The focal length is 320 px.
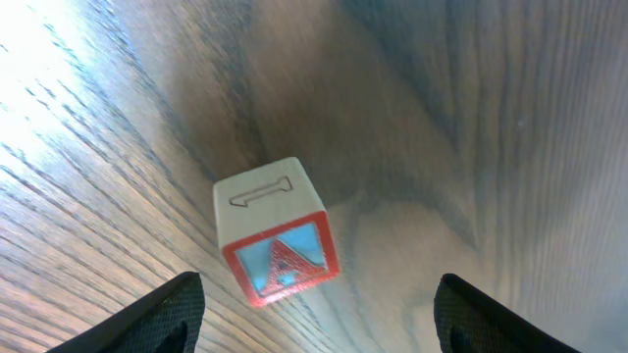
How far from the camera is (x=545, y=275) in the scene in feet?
0.761

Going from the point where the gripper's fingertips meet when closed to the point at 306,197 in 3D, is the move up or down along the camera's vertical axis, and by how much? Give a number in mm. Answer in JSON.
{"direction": "up", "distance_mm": 28}

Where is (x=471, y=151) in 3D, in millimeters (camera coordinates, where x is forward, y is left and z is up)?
(135, -66, 11)

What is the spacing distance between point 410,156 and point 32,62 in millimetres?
116

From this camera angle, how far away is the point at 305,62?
0.303 feet

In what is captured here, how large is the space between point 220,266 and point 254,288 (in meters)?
0.039

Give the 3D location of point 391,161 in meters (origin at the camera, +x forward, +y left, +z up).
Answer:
(0.123, -0.029, 0.006)

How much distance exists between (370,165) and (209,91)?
0.206 feet

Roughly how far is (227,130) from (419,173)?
3.11 inches

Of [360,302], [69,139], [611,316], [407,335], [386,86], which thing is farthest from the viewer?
[611,316]

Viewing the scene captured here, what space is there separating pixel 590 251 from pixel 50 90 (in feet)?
1.053

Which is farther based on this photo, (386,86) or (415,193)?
(415,193)

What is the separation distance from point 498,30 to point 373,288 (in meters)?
0.128

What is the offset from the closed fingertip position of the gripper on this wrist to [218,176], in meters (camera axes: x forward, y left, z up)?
(0.008, 0.031, 0.034)

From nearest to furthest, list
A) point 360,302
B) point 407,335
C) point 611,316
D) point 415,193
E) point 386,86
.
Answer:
1. point 386,86
2. point 415,193
3. point 360,302
4. point 407,335
5. point 611,316

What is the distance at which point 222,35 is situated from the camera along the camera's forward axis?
0.082 metres

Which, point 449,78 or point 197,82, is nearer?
point 197,82

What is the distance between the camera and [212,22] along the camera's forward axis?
3.13 inches

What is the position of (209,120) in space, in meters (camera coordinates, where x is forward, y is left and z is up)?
(0.092, 0.031, 0.016)

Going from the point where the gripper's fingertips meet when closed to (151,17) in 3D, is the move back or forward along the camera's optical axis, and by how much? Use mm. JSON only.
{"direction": "back", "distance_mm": 21}

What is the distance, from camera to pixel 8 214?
0.289 feet

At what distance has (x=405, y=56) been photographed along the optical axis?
3.99 inches

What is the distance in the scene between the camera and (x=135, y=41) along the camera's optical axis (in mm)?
76

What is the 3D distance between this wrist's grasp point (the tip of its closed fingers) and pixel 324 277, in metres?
0.005

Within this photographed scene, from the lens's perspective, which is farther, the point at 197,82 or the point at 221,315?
the point at 221,315

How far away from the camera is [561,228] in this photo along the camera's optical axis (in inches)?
7.89

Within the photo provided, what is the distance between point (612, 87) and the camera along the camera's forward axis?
0.465 feet
